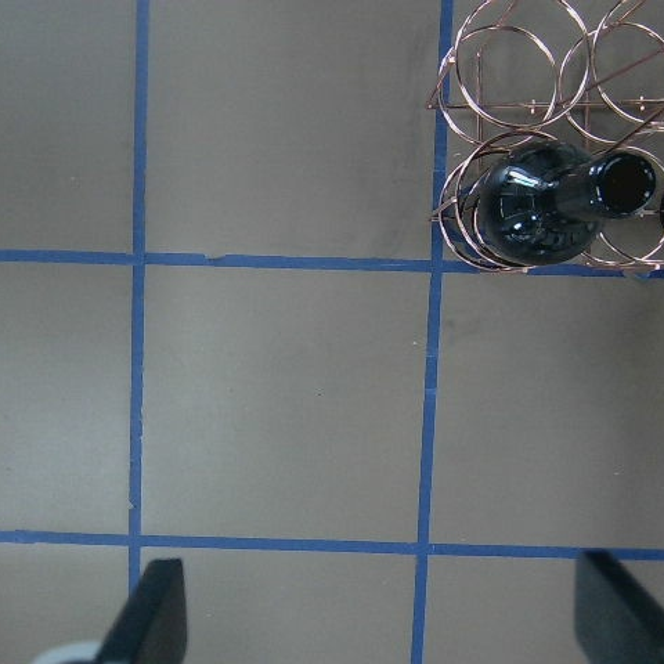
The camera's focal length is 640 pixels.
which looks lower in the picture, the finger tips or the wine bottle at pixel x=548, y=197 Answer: The finger tips
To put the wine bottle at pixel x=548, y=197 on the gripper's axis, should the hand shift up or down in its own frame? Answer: Up
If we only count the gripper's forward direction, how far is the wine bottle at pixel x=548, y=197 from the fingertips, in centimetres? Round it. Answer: 19 cm
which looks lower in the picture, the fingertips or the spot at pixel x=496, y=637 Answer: The spot at pixel x=496, y=637
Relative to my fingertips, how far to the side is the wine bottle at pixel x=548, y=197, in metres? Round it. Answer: Right 0.10 m
